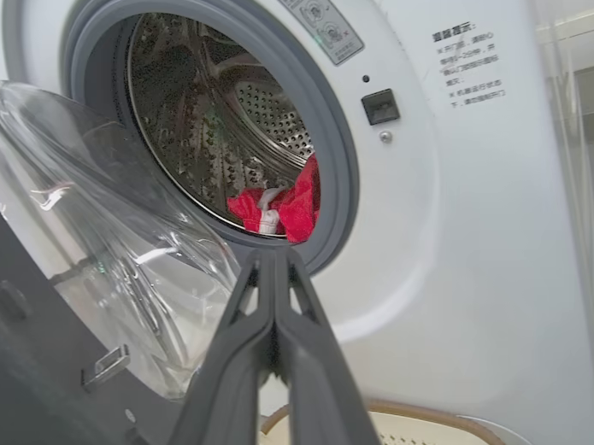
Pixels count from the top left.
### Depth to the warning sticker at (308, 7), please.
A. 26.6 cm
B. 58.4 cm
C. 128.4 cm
A

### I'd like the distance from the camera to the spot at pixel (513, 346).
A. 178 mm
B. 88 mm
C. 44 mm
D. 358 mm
D

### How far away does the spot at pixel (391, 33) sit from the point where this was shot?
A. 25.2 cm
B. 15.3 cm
A

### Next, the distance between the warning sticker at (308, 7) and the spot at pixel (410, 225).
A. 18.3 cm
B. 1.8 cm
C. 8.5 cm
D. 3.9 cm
A

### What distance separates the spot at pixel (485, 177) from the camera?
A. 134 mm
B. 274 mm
B

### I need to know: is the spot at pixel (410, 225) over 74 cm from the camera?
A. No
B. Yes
A

